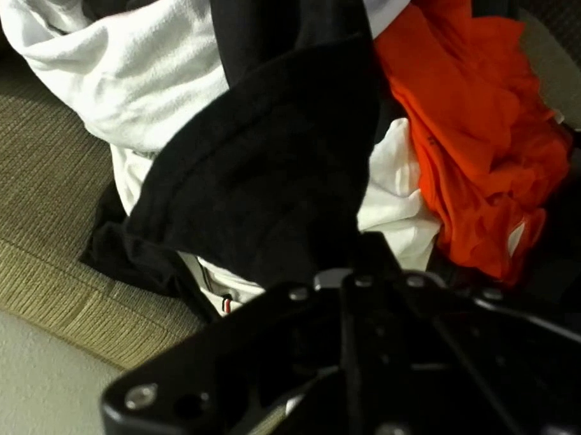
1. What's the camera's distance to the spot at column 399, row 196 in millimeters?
I'd estimate 478mm.
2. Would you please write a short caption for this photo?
A gripper over a heap of laundry on a couch.
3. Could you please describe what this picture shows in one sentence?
A black gripper reaches toward a pile of black, white and red-orange clothes on a brownish, textured fabric couch.
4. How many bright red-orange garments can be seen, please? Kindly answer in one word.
One
